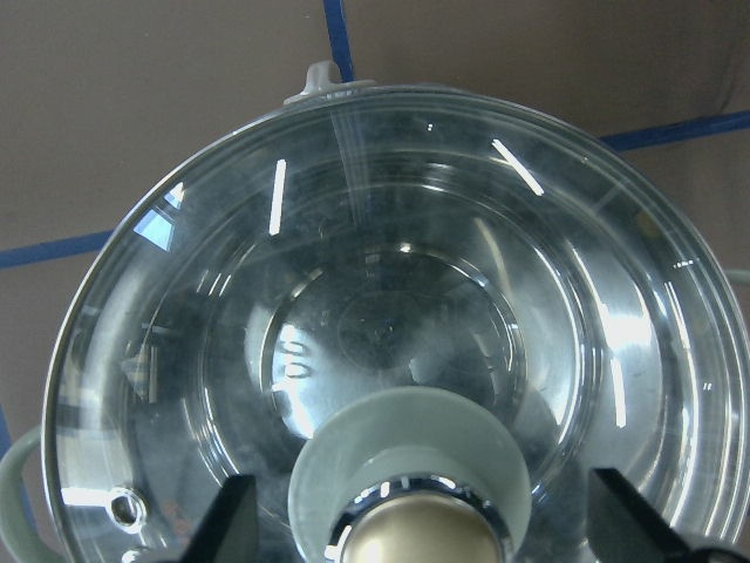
Q: Does the beige knob near column 420, row 527 lie closer than 0.07 meters to the tips of the claw?
[A] No
[B] Yes
A: [B] Yes
